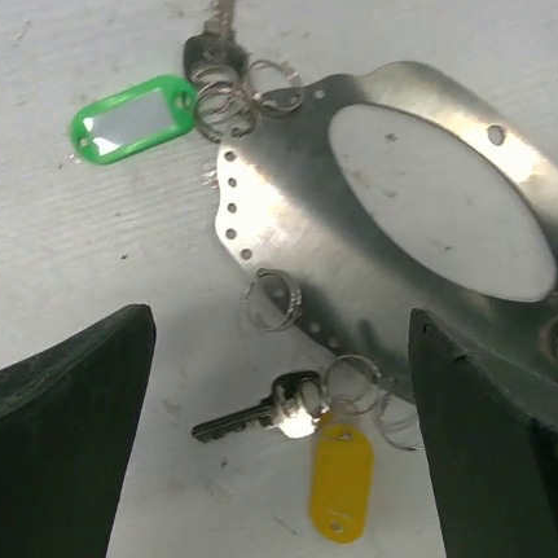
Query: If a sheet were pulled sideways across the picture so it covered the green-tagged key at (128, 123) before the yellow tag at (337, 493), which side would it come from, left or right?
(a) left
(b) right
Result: (a)
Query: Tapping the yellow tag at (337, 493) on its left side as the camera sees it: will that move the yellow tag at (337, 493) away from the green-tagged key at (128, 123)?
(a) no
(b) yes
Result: (b)
